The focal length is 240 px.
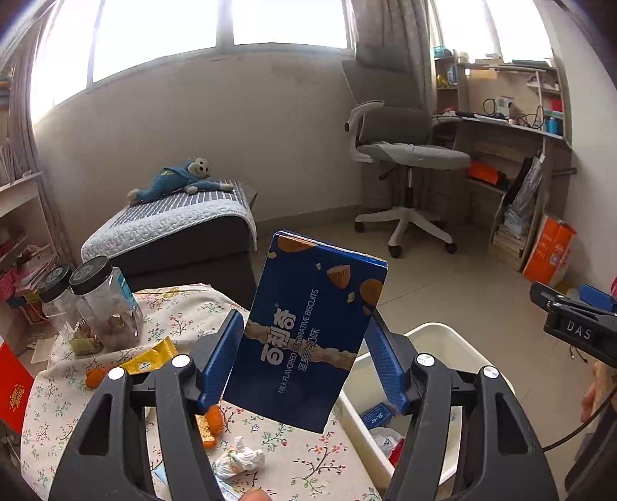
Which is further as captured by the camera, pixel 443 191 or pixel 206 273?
pixel 443 191

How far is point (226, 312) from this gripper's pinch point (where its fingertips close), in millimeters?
359

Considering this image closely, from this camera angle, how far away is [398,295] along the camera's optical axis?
0.818 m

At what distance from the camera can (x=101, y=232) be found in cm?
54.7

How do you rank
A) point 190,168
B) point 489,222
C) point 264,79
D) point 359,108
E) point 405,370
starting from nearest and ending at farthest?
point 405,370 → point 190,168 → point 359,108 → point 264,79 → point 489,222

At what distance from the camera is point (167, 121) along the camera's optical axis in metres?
0.884

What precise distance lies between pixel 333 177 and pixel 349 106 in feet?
1.464

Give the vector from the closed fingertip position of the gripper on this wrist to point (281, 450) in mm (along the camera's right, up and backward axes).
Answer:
(-25, -185, -70)

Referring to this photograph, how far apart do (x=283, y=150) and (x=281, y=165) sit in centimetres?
8.1

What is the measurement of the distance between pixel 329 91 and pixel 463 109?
954mm

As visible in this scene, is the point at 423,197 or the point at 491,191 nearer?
the point at 491,191

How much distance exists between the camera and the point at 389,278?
0.910m

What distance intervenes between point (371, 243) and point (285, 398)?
1.142 meters

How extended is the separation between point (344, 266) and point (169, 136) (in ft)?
3.981

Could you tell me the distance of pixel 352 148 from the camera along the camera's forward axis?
113.6cm

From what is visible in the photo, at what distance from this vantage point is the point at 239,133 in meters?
1.049

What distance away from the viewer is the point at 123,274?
55.4 cm

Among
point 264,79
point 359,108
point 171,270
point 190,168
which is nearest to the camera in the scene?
point 171,270

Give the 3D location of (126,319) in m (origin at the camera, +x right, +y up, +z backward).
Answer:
(-0.311, -0.113, -0.323)

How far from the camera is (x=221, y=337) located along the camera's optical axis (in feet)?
0.287

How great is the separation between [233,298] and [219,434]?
1.725ft

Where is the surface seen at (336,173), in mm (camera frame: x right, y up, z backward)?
(191, 479, -1326)

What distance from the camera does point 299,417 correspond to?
92 mm

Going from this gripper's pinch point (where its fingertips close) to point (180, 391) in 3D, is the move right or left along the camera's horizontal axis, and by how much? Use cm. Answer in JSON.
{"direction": "left", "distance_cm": 3.7}

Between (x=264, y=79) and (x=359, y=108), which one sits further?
(x=264, y=79)

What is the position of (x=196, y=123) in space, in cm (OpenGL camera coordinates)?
(-52.2, 64.0, -94.8)

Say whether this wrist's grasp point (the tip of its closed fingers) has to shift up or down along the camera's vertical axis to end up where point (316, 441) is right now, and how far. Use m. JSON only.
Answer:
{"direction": "down", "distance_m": 0.177}
